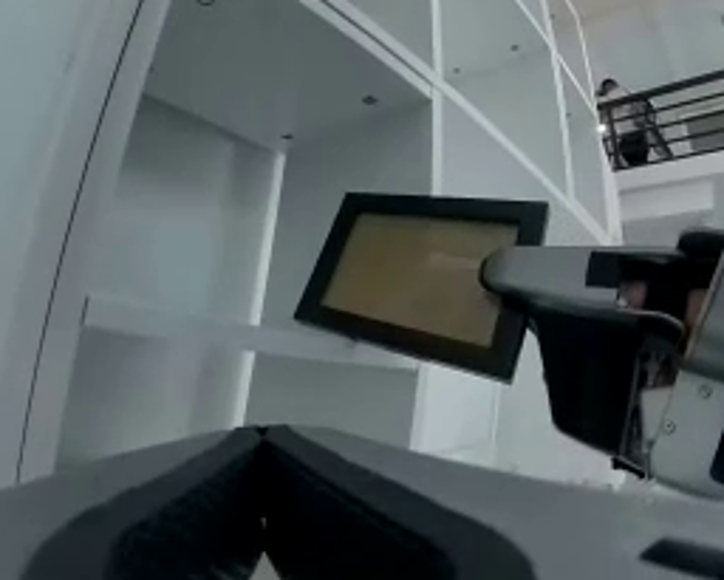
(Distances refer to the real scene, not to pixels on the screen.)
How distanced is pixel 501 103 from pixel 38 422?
0.869 metres

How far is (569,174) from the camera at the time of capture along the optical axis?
0.715m

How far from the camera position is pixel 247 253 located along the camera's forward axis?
513 millimetres

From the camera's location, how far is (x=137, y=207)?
1.311 ft

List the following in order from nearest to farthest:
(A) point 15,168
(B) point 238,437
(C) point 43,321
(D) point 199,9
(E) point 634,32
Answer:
(B) point 238,437
(C) point 43,321
(D) point 199,9
(A) point 15,168
(E) point 634,32

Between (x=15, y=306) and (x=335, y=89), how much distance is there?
1.096 feet

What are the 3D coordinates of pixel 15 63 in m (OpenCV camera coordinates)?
(-0.333, -0.219, 0.290)

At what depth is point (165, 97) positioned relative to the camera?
0.395 meters

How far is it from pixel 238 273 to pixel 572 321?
377mm

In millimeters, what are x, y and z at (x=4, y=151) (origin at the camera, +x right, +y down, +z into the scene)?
(-330, -123, 293)

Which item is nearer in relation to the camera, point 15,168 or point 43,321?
point 43,321

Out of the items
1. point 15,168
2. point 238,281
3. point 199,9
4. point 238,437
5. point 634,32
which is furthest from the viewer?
point 634,32

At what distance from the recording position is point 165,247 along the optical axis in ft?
1.403

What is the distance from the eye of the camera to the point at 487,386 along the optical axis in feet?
3.309

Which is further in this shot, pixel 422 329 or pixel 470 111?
pixel 470 111

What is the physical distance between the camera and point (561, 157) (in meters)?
0.708

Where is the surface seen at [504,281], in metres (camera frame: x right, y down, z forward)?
(0.079, -0.004, 0.243)

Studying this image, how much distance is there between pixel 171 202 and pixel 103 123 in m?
0.281

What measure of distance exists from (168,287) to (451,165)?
391 mm

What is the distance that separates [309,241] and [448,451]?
0.598 meters

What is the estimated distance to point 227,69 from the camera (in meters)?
0.345

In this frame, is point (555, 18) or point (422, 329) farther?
point (555, 18)

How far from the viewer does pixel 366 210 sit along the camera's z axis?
33.1 cm
